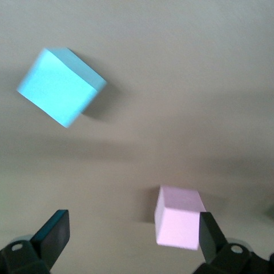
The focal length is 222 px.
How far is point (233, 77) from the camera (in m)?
0.280
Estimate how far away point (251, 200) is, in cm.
35.8
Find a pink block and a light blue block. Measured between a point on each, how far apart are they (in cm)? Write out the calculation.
Pink block: at (178, 224), depth: about 29.6 cm
Light blue block: at (61, 85), depth: about 23.0 cm
Difference in the image plane: about 21.5 cm
Depth difference = 29.6 - 23.0 = 6.6 cm
Straight-line distance = sqrt(difference in the image plane^2 + depth difference^2) = sqrt(21.5^2 + 6.6^2) = 22.5 cm
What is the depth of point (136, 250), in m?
0.409
